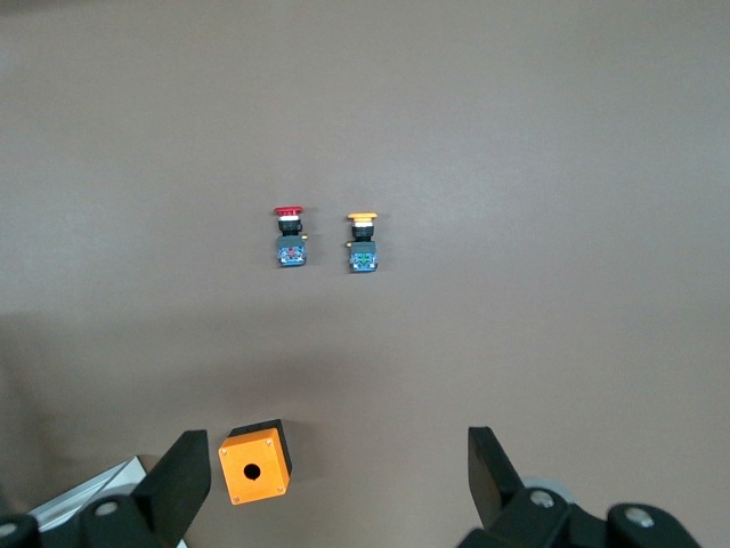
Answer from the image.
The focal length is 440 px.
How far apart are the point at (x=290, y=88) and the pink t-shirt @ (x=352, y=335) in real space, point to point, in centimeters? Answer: not in this picture
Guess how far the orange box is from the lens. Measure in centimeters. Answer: 56.2
